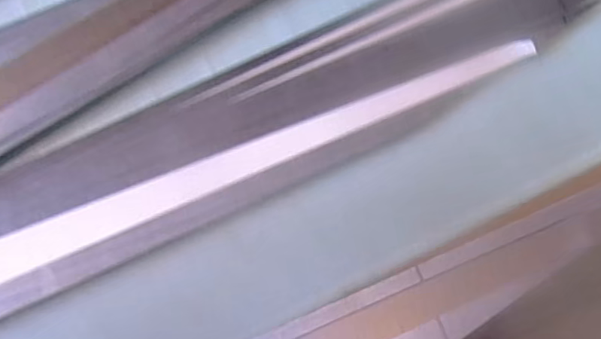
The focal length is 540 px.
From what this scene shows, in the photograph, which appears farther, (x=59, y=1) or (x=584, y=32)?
(x=59, y=1)

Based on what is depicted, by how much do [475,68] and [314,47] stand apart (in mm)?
140

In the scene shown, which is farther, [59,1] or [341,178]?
[59,1]

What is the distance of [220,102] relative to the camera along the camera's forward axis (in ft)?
1.59

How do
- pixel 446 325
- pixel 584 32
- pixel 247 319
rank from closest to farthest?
pixel 446 325 < pixel 584 32 < pixel 247 319

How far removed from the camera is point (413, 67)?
0.47m

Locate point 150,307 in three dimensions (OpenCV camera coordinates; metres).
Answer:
(-0.142, 0.132, 0.515)

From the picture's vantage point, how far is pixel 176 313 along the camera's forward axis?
51.4 centimetres

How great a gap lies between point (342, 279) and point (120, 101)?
0.853 feet

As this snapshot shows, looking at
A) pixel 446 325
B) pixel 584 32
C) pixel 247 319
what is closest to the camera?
pixel 446 325

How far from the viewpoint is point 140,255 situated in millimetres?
486

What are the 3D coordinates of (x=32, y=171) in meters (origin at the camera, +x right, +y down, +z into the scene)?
(-0.239, 0.003, 0.495)

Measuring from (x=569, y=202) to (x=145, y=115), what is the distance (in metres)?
0.35

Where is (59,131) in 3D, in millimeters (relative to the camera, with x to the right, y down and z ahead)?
(-218, -33, 502)

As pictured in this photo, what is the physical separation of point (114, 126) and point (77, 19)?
0.12 meters

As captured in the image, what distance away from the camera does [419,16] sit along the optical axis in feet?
1.54

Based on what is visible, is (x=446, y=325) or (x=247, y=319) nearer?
(x=446, y=325)

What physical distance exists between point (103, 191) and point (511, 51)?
0.38 m

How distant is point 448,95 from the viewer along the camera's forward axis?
45.9 cm

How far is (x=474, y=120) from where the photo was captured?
0.45m

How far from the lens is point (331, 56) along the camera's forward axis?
1.552 feet

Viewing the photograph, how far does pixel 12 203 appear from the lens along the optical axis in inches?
20.09

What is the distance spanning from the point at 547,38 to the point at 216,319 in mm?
386
